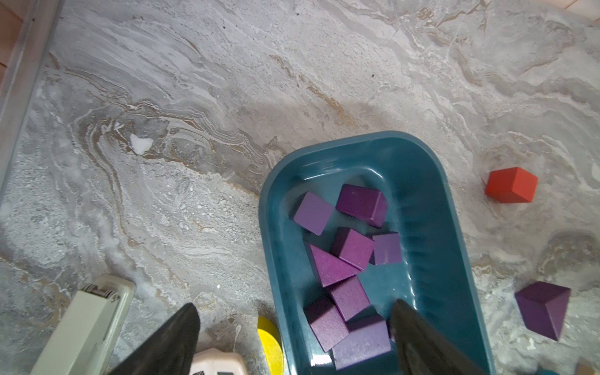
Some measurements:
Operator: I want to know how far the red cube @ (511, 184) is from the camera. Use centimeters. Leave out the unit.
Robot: 23.4
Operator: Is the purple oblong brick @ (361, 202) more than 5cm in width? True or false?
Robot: false
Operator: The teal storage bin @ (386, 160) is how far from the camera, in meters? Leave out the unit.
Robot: 0.220
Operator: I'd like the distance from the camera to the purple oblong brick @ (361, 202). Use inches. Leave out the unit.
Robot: 8.6
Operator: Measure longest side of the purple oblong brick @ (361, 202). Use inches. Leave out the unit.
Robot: 2.0
